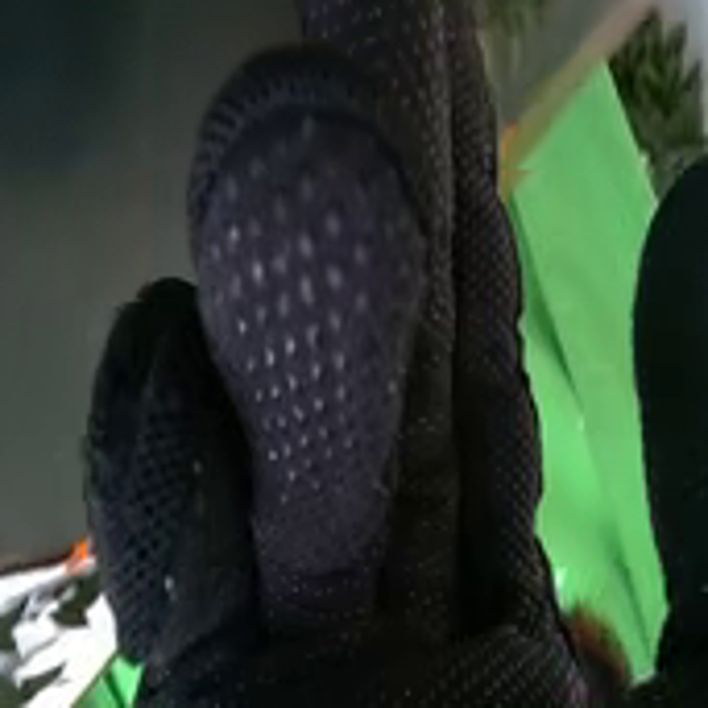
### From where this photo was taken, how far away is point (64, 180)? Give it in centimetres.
Approx. 9.0 centimetres

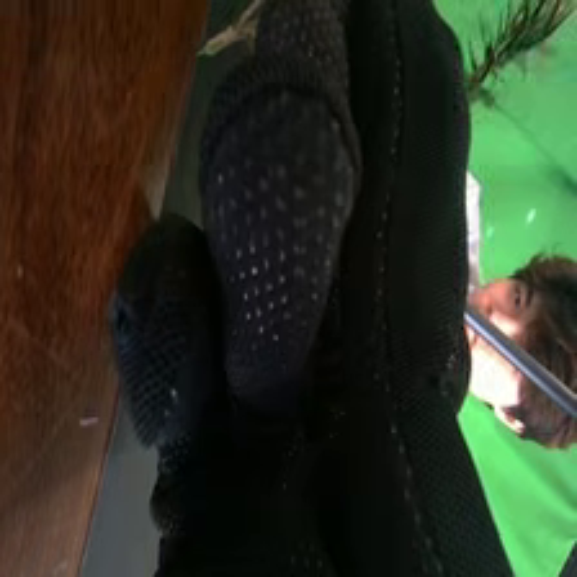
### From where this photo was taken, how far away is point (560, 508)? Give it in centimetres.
Approx. 105.2 centimetres

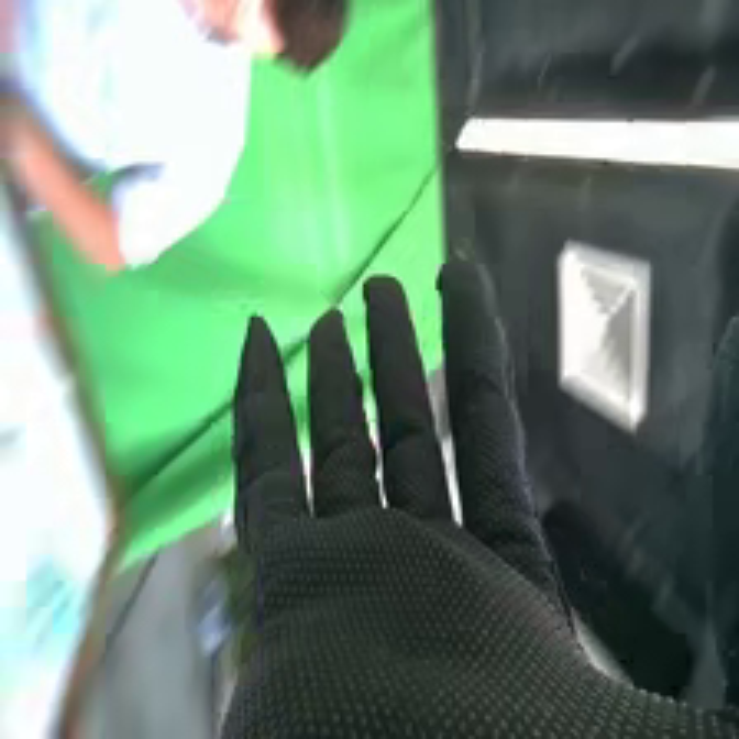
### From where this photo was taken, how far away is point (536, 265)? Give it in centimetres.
Approx. 225.4 centimetres

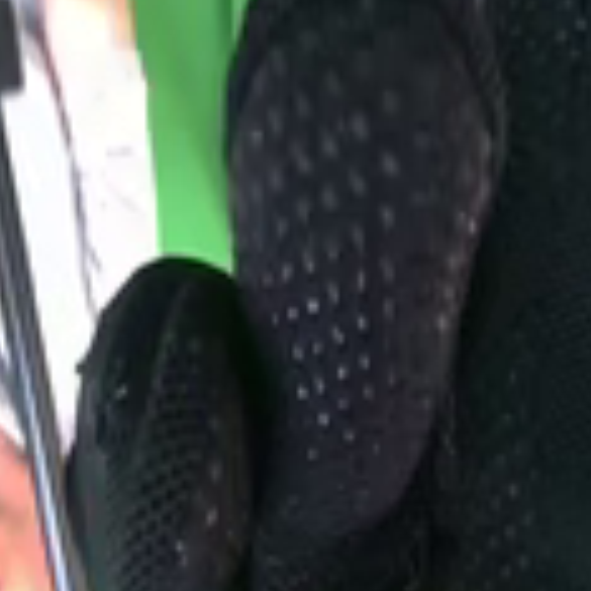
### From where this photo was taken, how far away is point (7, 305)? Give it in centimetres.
Approx. 34.1 centimetres

